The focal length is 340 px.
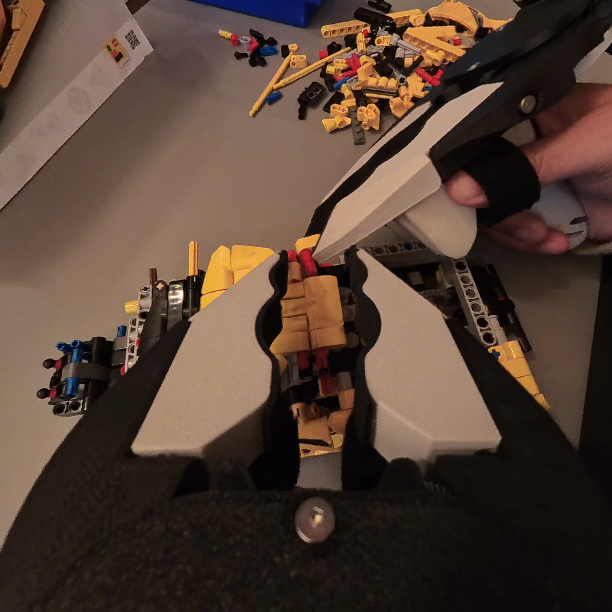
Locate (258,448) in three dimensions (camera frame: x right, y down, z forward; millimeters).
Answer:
(-10, 30, 75)

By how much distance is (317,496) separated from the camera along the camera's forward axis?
55 mm

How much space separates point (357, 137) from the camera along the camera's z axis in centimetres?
26.3

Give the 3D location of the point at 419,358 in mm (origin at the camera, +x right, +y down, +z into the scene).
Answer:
(28, 12, 82)

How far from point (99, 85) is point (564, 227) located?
372mm

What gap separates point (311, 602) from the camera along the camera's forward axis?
0.147 ft

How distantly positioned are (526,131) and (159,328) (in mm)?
203

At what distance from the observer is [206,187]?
0.856 feet

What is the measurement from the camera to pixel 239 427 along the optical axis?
7.0cm

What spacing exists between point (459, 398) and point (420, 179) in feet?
0.30

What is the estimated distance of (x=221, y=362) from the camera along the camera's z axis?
0.272 feet

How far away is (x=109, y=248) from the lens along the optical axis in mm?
248

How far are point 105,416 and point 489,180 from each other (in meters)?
0.15

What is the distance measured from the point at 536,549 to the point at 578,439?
18.3 cm

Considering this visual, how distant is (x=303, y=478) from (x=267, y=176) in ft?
0.68

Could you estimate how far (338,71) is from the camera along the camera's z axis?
0.29 m

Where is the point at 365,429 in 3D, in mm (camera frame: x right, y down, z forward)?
(14, 28, 79)

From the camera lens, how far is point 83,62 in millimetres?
277
